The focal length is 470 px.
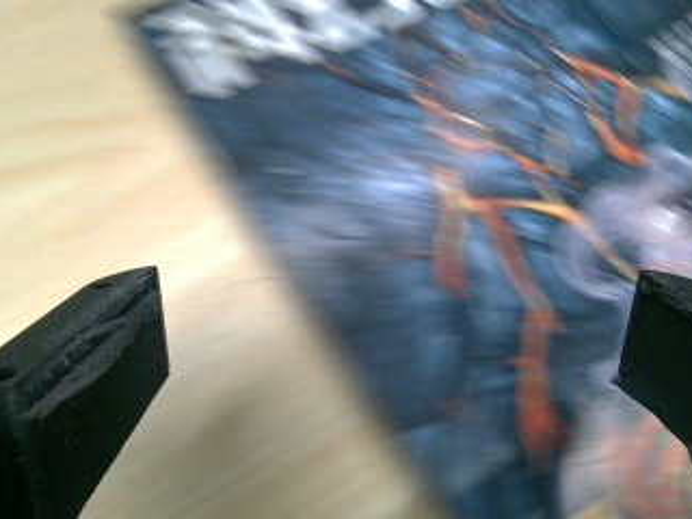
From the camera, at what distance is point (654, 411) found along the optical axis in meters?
0.080

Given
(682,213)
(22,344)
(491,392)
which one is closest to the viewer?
(22,344)

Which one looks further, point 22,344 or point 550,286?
point 550,286

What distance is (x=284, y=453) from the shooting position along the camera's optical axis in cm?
10.7

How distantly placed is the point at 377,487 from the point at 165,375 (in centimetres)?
5.3

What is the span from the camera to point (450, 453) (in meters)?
0.100

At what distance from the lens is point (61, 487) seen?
0.191 ft

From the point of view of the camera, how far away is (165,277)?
127 millimetres

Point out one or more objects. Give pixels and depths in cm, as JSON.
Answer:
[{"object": "magazine", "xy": [496, 217], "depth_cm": 12.7}]

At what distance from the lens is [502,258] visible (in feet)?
0.398

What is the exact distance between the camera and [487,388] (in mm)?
106

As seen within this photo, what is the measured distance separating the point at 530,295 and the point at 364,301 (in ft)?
0.137

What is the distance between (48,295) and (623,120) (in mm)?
174

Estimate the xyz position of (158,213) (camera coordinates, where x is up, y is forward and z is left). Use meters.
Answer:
(0.013, 0.136, 0.054)

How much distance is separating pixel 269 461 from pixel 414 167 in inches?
3.39

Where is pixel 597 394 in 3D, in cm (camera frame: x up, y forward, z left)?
(-3.1, 10.6, -5.7)

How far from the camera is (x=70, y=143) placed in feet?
0.483
